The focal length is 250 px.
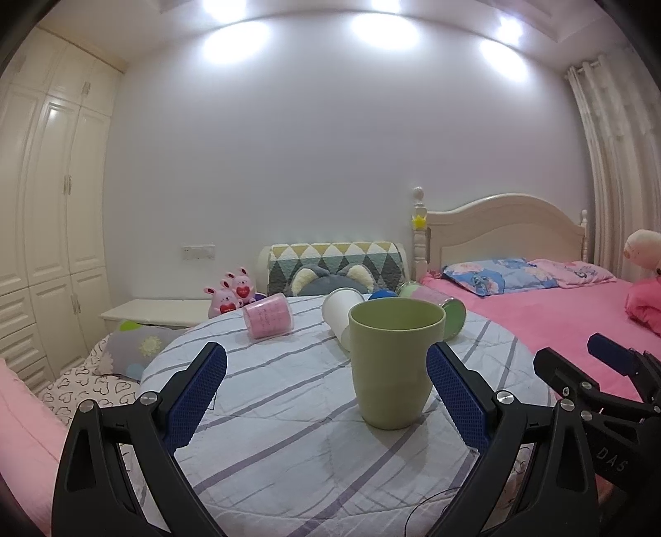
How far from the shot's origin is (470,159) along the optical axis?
4.157ft

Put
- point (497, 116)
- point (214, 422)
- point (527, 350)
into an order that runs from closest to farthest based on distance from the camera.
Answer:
1. point (214, 422)
2. point (527, 350)
3. point (497, 116)

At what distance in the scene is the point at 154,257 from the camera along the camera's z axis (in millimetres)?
1422

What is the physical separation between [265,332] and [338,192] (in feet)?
3.595

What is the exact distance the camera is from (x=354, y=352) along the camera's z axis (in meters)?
0.189

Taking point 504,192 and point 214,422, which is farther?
point 504,192

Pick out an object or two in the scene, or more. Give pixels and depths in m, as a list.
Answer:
- white cup (341, 310): 0.357 m
- chair (335, 267): 1.200 m
- pale green cup (395, 362): 0.164 m
- pink cup (269, 316): 0.378 m
- round table (281, 446): 0.165 m

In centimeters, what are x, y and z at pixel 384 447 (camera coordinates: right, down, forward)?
(4.6, 13.7, 16.1)

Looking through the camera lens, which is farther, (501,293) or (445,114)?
(445,114)

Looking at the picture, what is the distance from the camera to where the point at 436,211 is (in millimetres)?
1336

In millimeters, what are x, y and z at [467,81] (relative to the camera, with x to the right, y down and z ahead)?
(962, -1282, 1155)

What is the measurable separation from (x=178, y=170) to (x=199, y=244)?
19.71 inches

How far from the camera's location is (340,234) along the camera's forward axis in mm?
1373

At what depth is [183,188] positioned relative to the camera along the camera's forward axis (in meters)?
1.329

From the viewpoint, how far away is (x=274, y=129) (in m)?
1.260

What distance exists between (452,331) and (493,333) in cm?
7.6

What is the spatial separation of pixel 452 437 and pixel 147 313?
151.9 centimetres

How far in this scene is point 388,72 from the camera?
1.171 m
